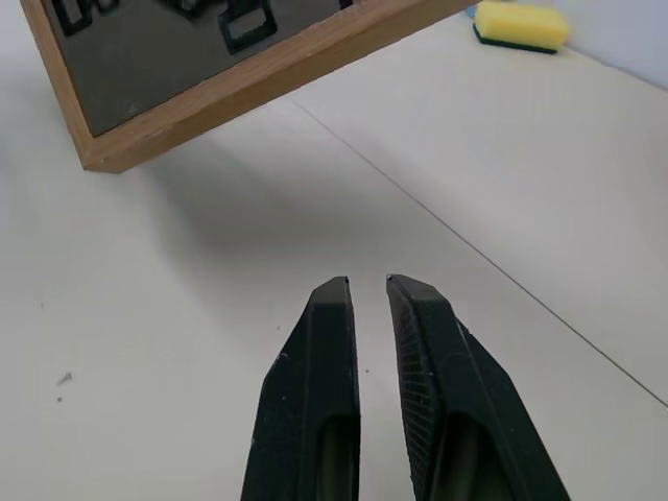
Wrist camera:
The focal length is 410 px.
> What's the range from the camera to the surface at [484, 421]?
Somewhere near 6 centimeters.
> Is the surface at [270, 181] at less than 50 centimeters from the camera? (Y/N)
Y
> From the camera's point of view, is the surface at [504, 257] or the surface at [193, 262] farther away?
Farther: the surface at [504, 257]
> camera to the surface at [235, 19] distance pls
15 centimeters, roughly.
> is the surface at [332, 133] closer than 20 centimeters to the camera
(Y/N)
N
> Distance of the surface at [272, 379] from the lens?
7 centimeters from the camera.
